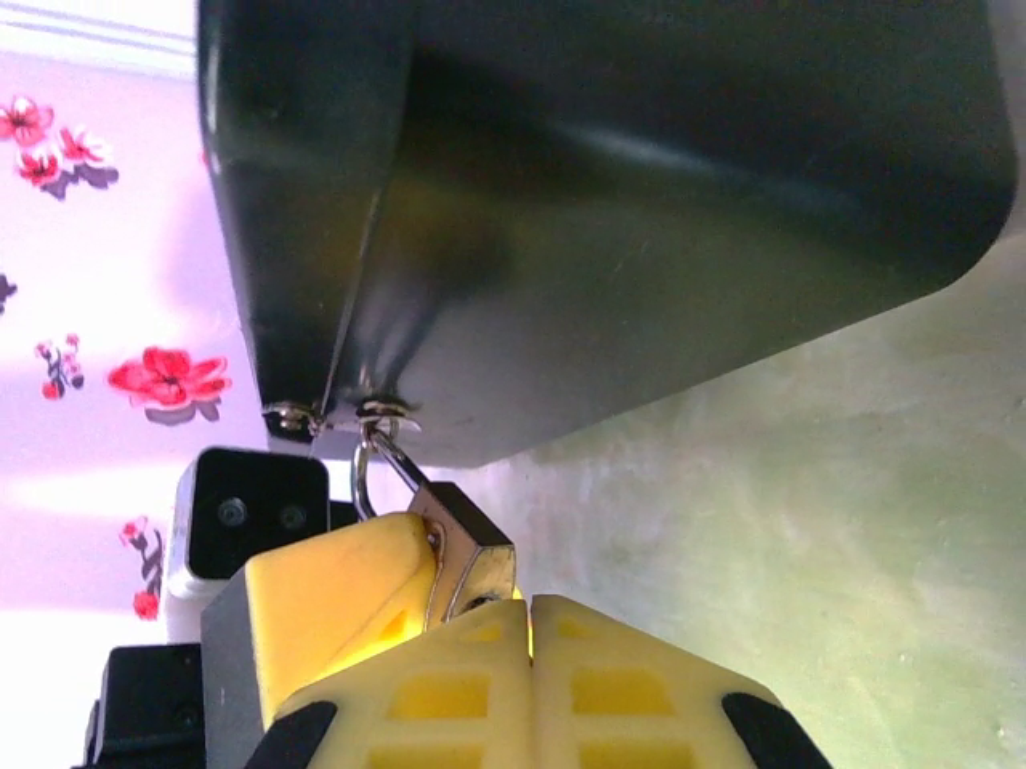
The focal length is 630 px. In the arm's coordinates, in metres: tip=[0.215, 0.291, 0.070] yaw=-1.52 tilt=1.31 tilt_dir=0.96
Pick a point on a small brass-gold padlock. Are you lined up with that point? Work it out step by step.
Small brass-gold padlock: pixel (467, 550)
Spot straight below the gripper: (837, 603)
Offset right in the image: about -0.013 m
Offset up in the image: about 0.012 m
Image right, in the arm's axes = (cos(yaw), sin(yaw)) = (cos(-1.52), sin(-1.52)) = (0.051, -0.999)
Image up, in the arm's axes = (-sin(yaw), cos(yaw)) = (0.999, 0.051)
Move = offset right * image right + offset up * image up = -0.013 * (0.051, -0.999) + 0.012 * (0.999, 0.051) = (0.011, 0.014) m
Goal = tip + move = (0.215, 0.291) + (0.011, 0.014) = (0.226, 0.305) m
Length of the move = sqrt(0.011^2 + 0.014^2) = 0.018 m
Lined up (within 0.02 m)? 0.018 < 0.02, so yes
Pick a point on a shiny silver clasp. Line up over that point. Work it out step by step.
Shiny silver clasp: pixel (385, 425)
Spot straight below the gripper: (837, 603)
Offset right in the image: about -0.069 m
Offset up in the image: about 0.041 m
Image right, in the arm's axes = (cos(yaw), sin(yaw)) = (cos(-1.52), sin(-1.52)) = (0.051, -0.999)
Image up, in the arm's axes = (-sin(yaw), cos(yaw)) = (0.999, 0.051)
Move = offset right * image right + offset up * image up = -0.069 * (0.051, -0.999) + 0.041 * (0.999, 0.051) = (0.037, 0.071) m
Goal = tip + move = (0.215, 0.291) + (0.037, 0.071) = (0.252, 0.362) m
Length of the move = sqrt(0.037^2 + 0.071^2) = 0.080 m
Lined up to begin with (within 0.02 m)? 0.080 >= 0.02, so no
